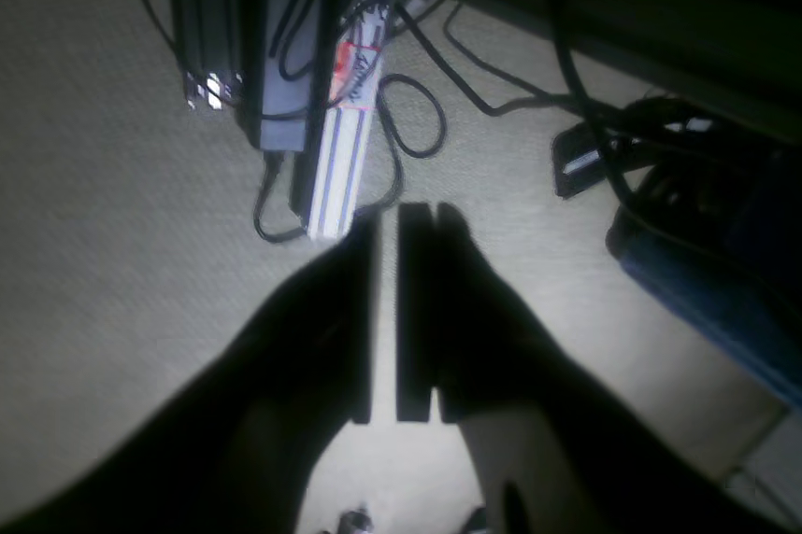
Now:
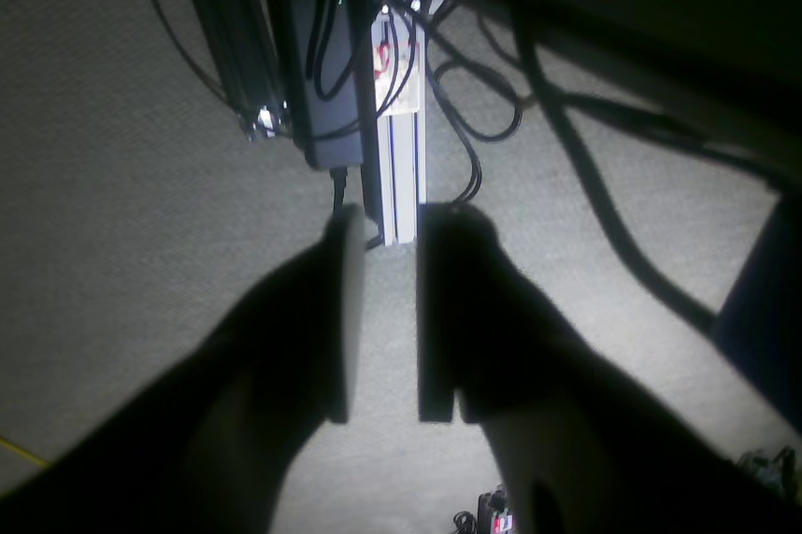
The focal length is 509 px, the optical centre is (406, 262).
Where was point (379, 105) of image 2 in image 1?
[332, 100]
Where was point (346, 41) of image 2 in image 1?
[314, 33]
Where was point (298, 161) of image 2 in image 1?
[236, 138]
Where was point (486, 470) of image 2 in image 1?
[353, 484]
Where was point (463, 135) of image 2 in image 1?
[393, 146]
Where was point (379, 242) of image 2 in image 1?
[300, 234]
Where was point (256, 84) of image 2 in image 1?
[213, 48]
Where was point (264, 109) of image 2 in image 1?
[213, 77]
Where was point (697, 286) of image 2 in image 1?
[557, 316]
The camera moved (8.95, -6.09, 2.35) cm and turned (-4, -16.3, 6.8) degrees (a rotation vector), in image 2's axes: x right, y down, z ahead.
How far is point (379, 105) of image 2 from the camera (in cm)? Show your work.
Same point in image 1: (332, 100)
Lens distortion: small
Without the rotation = (332, 100) rotated by (4, 16.3, -6.8) degrees = (456, 62)
Shift in x = 456 - 379 = 77 px
Pixels from centre = 456 - 406 = 50 px
Depth = (focal length * move right - pixels from centre * move ahead) / shift = (509 * 8.95 - 50 * 2.35) / 77 = (4555.55 - 117.5) / 77 = 4438.05 / 77 = 57.6 cm
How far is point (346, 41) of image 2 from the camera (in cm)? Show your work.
Same point in image 1: (314, 33)
Lens distortion: small
Without the rotation = (314, 33) rotated by (4, 16.3, -6.8) degrees = (430, -2)
Shift in x = 430 - 346 = 84 px
Pixels from centre = 430 - 406 = 24 px
Depth = (focal length * move right - pixels from centre * move ahead) / shift = (509 * 8.95 - 24 * 2.35) / 84 = (4555.55 - 56.4) / 84 = 4499.15 / 84 = 53.6 cm
